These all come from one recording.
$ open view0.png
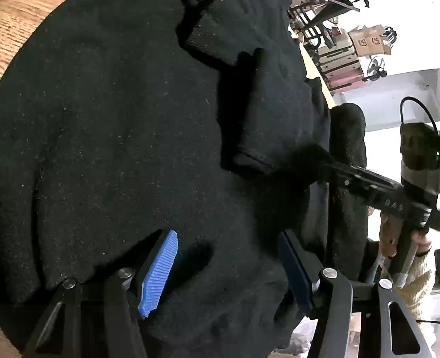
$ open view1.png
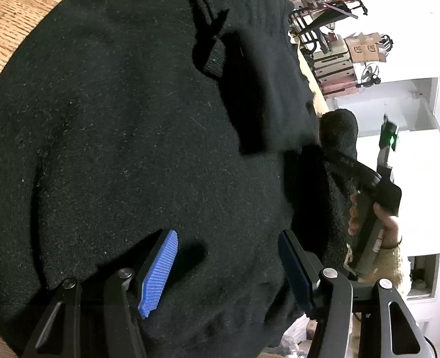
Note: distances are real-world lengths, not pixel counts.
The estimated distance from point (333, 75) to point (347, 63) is 0.3 m.
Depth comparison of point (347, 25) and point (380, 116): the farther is point (380, 116).
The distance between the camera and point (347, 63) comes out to 2.1 m.
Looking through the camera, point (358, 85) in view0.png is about 2.2 m away.
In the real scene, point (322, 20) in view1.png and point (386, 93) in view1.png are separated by 3.1 m, point to point.
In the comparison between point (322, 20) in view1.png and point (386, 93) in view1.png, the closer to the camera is point (322, 20) in view1.png.
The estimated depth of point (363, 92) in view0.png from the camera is 2.8 m.
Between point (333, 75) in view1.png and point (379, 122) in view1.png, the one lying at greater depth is point (379, 122) in view1.png.
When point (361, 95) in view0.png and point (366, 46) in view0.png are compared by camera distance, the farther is point (361, 95) in view0.png.
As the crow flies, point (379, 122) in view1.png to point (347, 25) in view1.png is 2.5 m.
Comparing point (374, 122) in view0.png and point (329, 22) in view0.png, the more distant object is point (374, 122) in view0.png.
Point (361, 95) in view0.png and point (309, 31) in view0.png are 2.1 m apart.
